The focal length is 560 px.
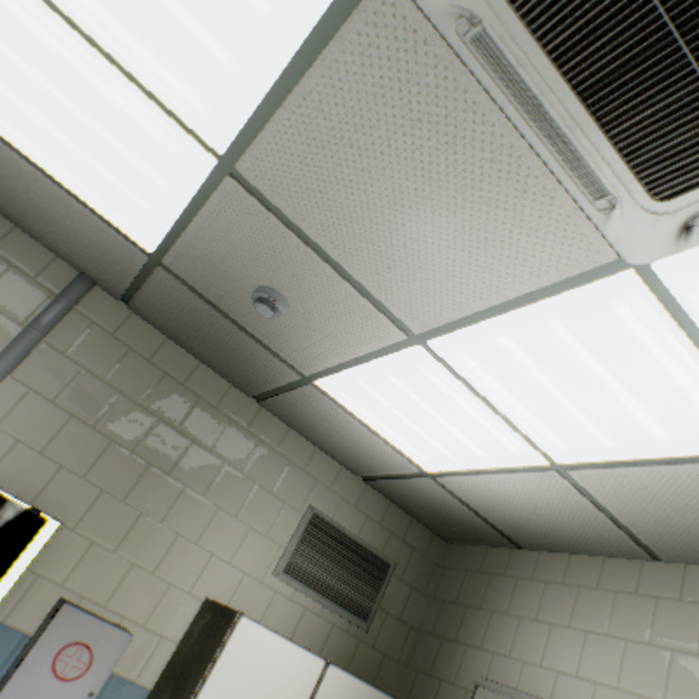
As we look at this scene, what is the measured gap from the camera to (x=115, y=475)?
332cm

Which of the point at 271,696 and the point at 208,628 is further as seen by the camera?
the point at 208,628

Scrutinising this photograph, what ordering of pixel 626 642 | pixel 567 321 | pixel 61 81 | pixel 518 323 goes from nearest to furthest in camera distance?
pixel 567 321, pixel 518 323, pixel 61 81, pixel 626 642

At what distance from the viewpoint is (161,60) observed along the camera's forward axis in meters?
1.81

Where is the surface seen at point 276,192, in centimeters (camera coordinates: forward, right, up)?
(204, -25, 56)

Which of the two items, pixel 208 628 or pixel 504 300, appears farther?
pixel 208 628

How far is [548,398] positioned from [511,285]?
64cm

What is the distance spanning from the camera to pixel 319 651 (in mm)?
3701

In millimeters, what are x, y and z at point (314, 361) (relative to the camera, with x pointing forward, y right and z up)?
(2959, -170, -69)

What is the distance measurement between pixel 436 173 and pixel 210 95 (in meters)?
0.77

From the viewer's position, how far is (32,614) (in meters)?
2.98

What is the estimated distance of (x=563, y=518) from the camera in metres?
3.06

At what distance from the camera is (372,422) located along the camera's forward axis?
10.6 feet

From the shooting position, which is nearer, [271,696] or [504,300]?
[504,300]

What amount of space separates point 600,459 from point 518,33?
6.14ft

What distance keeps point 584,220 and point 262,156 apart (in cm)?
107

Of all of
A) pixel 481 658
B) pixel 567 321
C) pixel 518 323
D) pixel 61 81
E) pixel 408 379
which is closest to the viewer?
pixel 567 321

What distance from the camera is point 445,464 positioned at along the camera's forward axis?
3.23m

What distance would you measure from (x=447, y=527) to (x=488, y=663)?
37.9 inches

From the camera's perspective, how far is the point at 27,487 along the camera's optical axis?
3.10 metres

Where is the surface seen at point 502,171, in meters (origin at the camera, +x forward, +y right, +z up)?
(1.51, 0.43, 0.49)

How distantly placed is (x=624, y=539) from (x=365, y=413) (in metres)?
1.59

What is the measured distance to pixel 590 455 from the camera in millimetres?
2422
